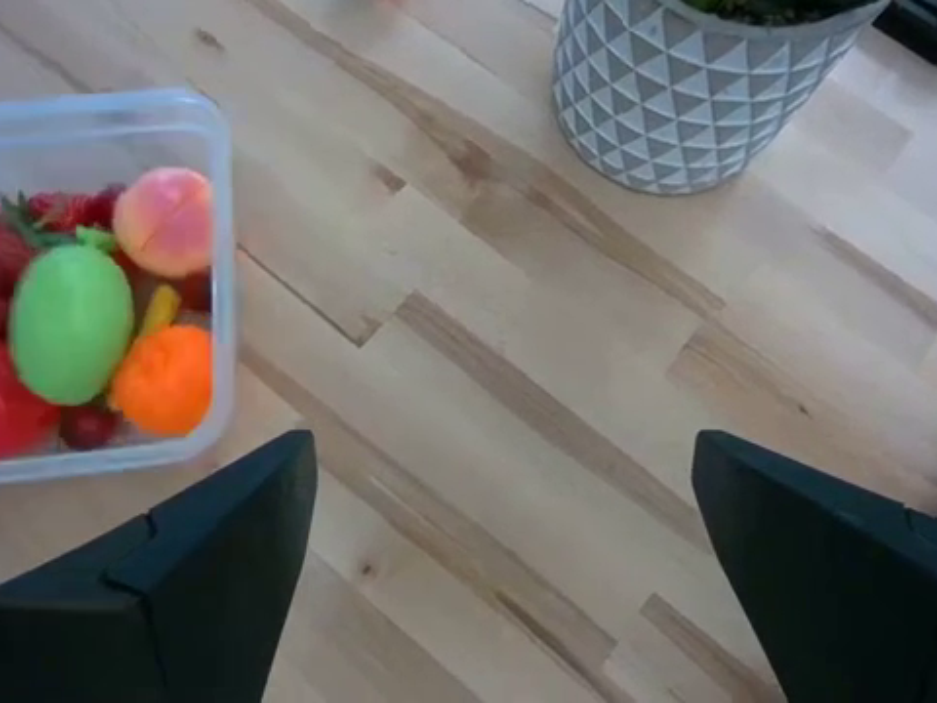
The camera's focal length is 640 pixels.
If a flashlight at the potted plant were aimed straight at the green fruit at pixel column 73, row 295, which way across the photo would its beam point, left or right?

left

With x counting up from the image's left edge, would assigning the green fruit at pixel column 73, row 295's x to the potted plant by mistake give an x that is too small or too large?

too small

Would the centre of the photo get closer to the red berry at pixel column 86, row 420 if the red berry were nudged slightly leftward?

no

